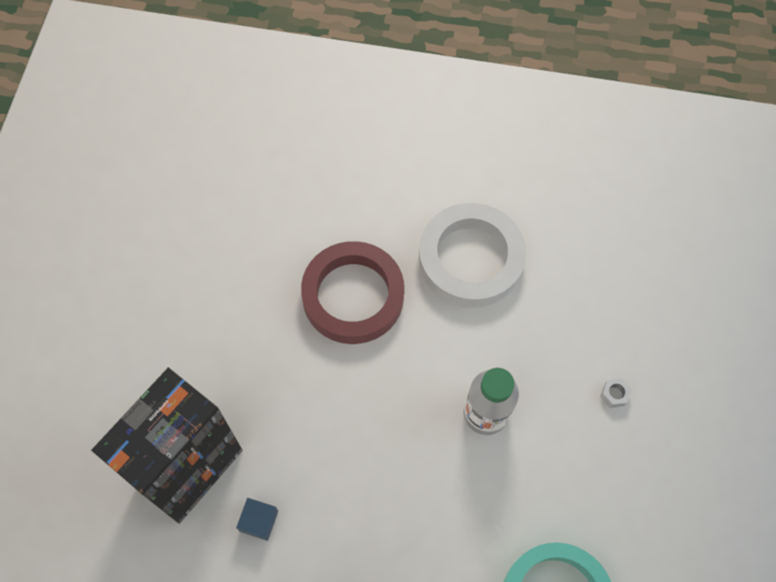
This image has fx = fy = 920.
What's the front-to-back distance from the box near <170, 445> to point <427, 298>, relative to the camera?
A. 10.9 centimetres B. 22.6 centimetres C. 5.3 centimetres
B
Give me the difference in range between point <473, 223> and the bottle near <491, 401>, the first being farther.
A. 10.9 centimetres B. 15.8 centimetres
B
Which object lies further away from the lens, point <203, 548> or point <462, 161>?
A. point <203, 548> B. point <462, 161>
B
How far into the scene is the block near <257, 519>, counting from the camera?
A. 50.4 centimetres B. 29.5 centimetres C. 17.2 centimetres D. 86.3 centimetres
D
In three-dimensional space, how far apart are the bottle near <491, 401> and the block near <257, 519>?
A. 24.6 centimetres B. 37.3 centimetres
A
